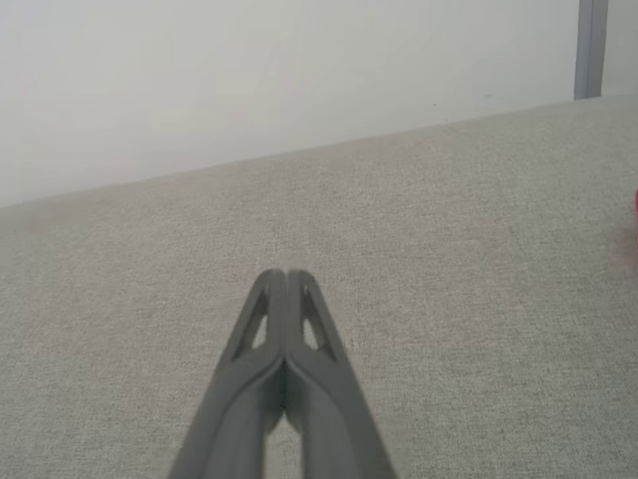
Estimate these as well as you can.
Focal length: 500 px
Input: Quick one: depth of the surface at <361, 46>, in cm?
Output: About 59.5 cm from the camera.
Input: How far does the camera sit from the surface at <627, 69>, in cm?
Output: The depth is 63.7 cm.
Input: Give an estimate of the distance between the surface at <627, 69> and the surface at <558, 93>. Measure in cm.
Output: 10.3 cm or so.
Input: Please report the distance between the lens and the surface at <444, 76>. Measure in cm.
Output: It's 61.2 cm away.
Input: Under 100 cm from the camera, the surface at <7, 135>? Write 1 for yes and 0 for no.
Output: 1
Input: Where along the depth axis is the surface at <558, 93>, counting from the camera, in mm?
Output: 618 mm or so.
